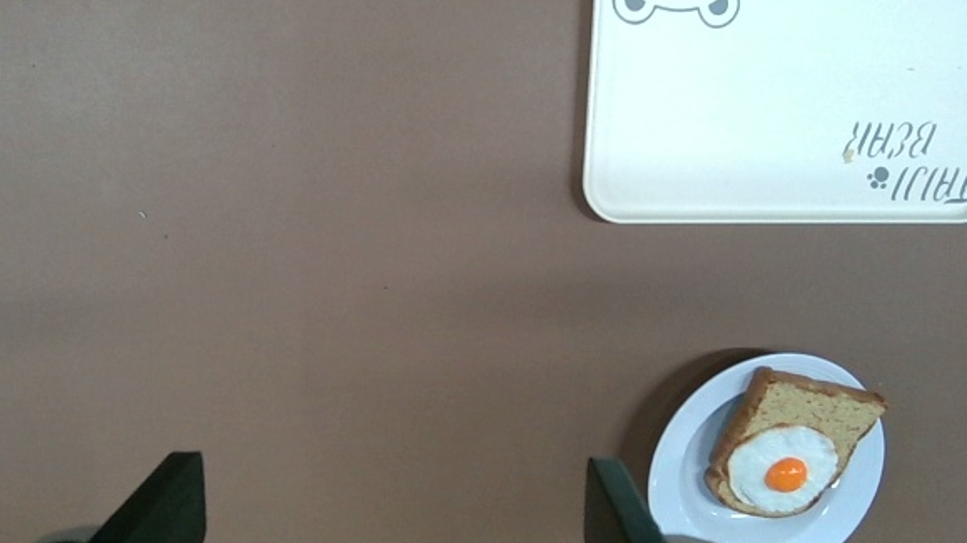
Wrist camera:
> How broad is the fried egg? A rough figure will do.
92 mm
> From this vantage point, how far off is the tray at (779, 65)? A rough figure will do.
521 mm
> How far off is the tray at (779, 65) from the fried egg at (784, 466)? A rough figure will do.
333 mm
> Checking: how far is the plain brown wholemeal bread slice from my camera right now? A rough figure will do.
525 mm
